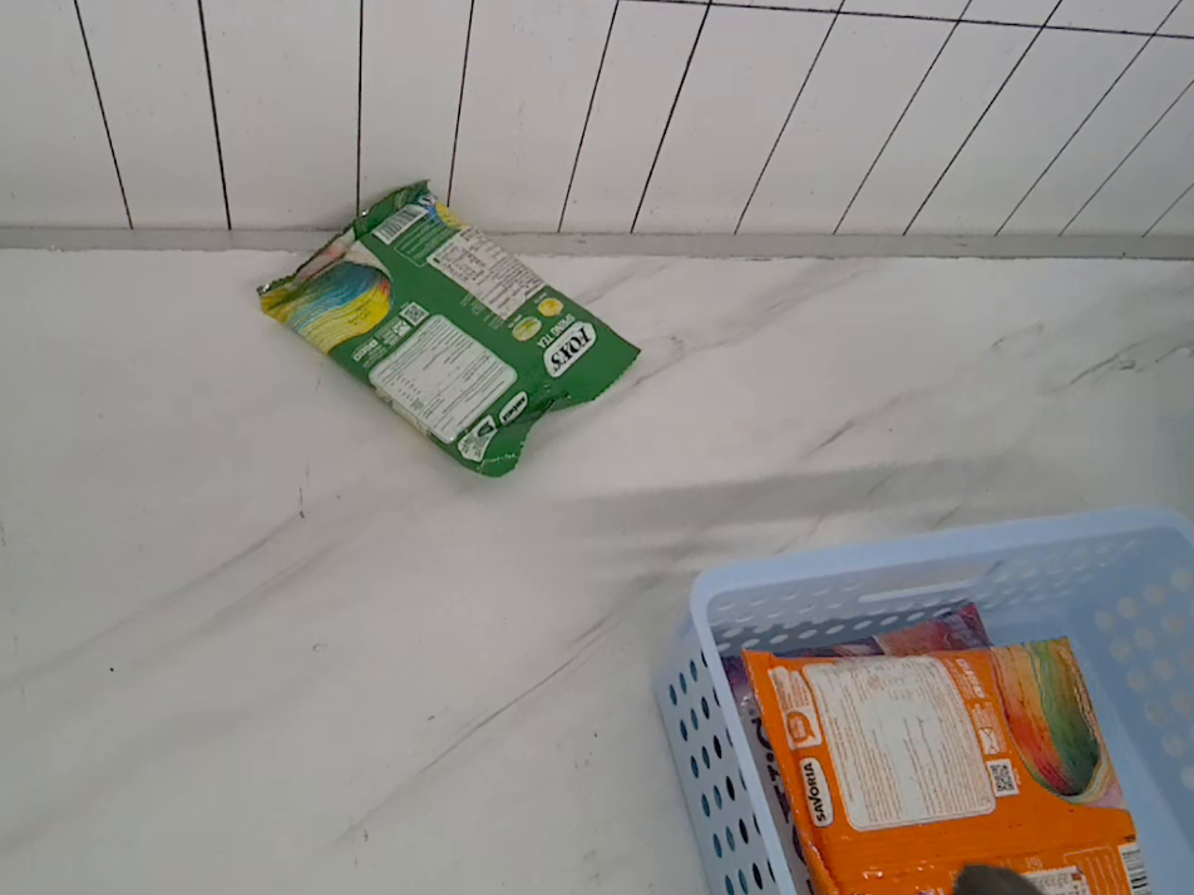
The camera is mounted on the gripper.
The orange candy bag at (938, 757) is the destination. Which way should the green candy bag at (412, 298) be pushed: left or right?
right

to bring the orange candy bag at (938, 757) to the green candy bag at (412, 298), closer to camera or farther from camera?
farther

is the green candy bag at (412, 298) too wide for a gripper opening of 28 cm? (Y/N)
N

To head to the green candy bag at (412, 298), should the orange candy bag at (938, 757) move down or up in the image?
up

